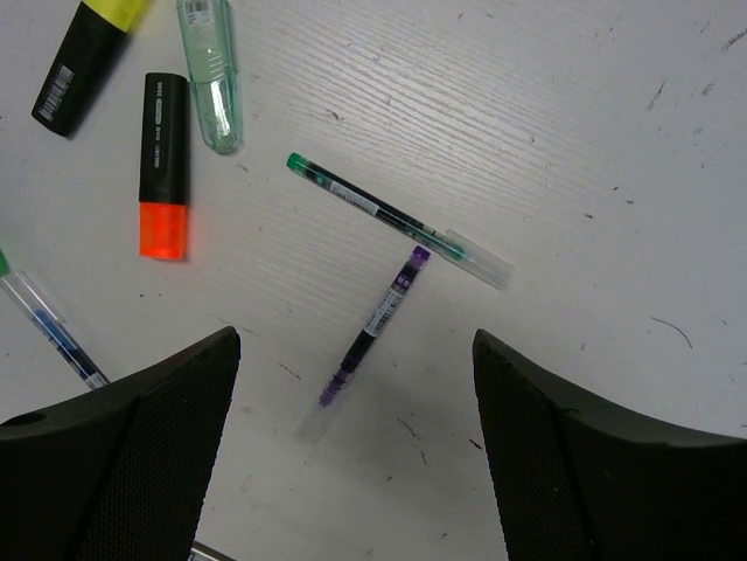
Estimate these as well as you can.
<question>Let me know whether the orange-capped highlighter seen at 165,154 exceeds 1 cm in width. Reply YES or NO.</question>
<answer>YES.</answer>
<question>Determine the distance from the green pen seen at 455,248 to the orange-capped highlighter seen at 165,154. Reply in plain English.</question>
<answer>The distance of the green pen seen at 455,248 from the orange-capped highlighter seen at 165,154 is about 17 cm.</answer>
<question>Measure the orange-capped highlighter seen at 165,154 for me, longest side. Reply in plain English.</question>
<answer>The real-world length of the orange-capped highlighter seen at 165,154 comes to approximately 10 cm.</answer>
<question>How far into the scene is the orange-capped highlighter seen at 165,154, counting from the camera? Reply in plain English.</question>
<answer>The distance from the camera to the orange-capped highlighter seen at 165,154 is 26 cm.</answer>
